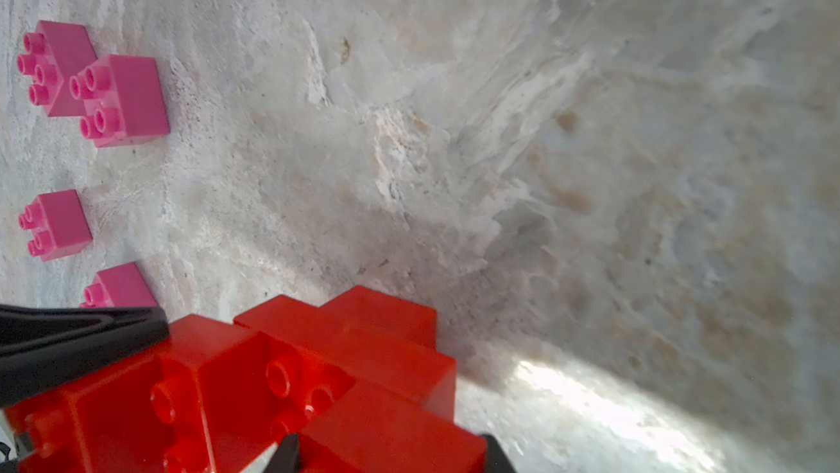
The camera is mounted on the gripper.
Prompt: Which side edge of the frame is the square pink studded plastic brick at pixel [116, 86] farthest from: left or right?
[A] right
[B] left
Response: A

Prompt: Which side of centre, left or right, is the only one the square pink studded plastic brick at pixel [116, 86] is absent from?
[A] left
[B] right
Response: B

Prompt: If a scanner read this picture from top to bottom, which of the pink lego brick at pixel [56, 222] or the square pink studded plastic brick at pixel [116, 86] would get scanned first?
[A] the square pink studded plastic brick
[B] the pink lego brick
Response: A

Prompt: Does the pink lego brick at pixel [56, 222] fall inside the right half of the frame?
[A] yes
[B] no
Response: B

